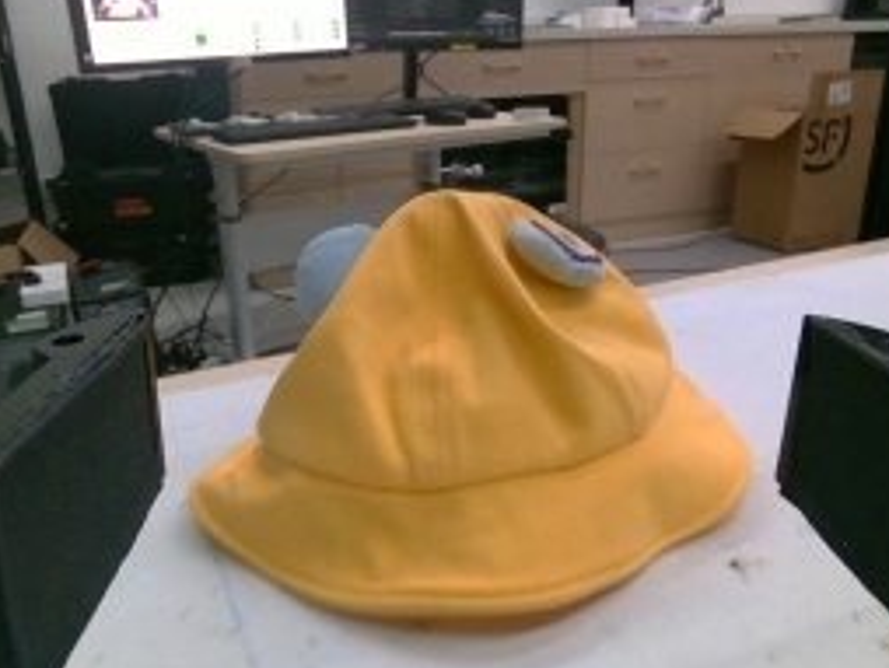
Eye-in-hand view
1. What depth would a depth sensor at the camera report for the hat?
266 mm
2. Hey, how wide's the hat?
147 mm
